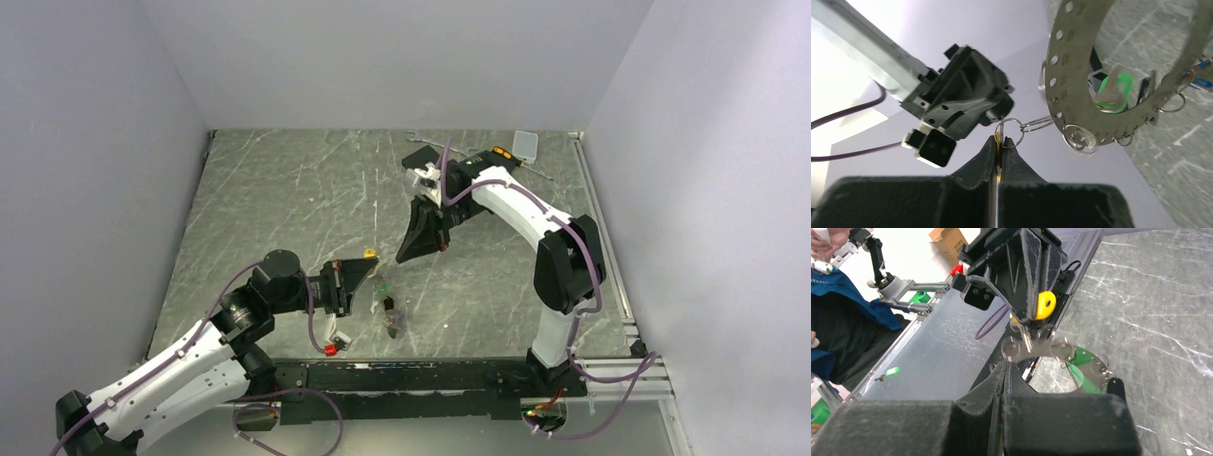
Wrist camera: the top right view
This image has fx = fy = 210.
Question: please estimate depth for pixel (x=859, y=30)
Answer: Pixel (x=859, y=30) appears at a camera distance of 0.26m.

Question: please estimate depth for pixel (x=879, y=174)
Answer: Pixel (x=879, y=174) appears at a camera distance of 0.88m.

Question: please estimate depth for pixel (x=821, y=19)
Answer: Pixel (x=821, y=19) appears at a camera distance of 0.25m.

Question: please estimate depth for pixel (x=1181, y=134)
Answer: Pixel (x=1181, y=134) appears at a camera distance of 0.35m.

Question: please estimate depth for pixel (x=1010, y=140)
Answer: Pixel (x=1010, y=140) appears at a camera distance of 0.13m.

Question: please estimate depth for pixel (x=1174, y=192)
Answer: Pixel (x=1174, y=192) appears at a camera distance of 0.47m.

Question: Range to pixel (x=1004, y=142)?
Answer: The picture puts pixel (x=1004, y=142) at a depth of 0.13m.

